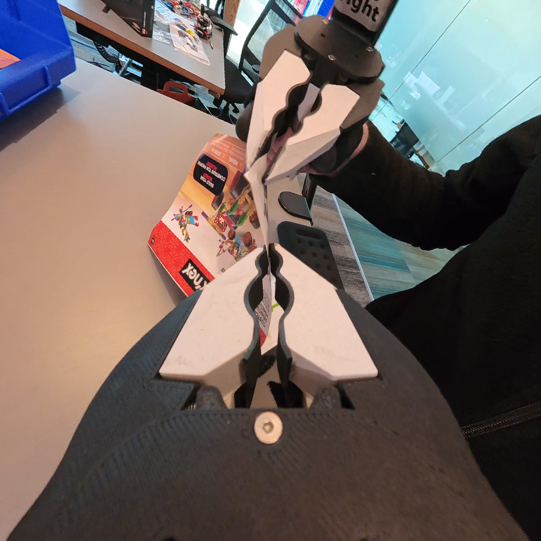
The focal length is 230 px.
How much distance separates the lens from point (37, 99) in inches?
11.48

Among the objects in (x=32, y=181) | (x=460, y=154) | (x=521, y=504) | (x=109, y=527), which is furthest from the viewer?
(x=460, y=154)

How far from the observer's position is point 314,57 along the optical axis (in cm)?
16.6

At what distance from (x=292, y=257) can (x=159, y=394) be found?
8.1 centimetres

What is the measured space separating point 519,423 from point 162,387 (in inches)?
9.72

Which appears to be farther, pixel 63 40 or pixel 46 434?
pixel 63 40

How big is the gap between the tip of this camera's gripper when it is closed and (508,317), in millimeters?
208

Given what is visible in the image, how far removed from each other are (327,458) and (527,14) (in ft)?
8.772

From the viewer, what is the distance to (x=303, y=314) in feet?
0.273

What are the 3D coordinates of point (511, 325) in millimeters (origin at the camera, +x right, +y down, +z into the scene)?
(196, 44, 185)

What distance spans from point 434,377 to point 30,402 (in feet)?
1.108

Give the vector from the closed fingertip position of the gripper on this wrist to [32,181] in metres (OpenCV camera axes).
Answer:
(-0.252, -0.079, 0.088)

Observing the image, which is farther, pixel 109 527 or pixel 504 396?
pixel 504 396

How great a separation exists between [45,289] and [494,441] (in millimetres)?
388

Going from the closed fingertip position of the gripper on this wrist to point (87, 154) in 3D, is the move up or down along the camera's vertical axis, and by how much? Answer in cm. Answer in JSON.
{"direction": "up", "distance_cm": 13.0}

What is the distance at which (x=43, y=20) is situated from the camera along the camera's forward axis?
27.2 cm

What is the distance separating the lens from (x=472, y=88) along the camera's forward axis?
5.462 ft

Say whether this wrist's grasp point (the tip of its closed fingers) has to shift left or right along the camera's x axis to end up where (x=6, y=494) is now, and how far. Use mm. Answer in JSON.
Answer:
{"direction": "left", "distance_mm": 164}

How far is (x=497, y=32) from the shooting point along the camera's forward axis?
1.548 m

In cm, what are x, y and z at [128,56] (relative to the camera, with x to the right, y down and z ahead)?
(-71.9, -108.6, 115.1)

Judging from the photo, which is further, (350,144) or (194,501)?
(350,144)

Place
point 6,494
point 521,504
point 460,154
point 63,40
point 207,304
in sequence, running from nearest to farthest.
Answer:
point 207,304
point 6,494
point 521,504
point 63,40
point 460,154

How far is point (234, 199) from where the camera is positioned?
17.8 cm

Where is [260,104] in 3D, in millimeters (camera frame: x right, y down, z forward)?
(-7, -105, 144)

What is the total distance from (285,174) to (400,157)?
23.3cm

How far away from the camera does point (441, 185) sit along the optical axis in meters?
0.325

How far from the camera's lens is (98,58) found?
1870 mm
